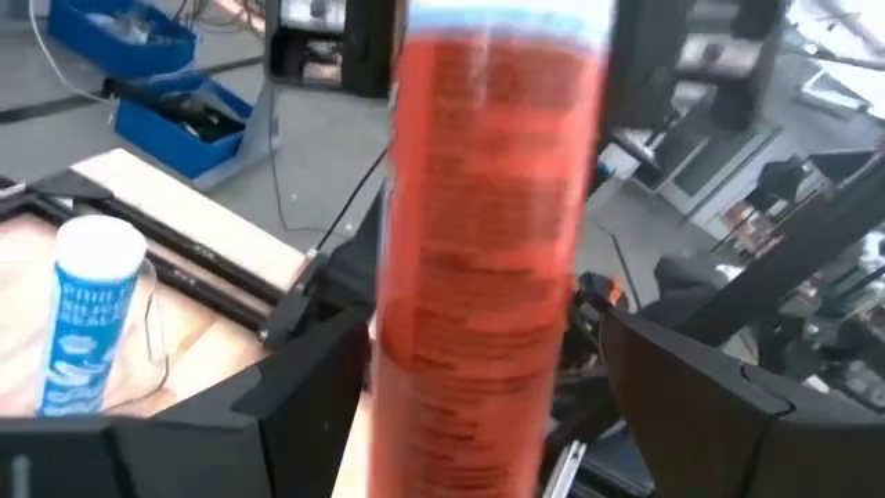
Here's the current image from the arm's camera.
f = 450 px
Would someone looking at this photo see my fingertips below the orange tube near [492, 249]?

yes

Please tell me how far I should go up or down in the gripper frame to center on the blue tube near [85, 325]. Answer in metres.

0.10 down

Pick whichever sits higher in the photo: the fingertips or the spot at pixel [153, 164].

the spot at pixel [153, 164]

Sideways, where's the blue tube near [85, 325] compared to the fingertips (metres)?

0.26 left

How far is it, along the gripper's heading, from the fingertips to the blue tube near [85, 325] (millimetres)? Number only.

177

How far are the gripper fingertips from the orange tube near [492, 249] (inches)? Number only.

1

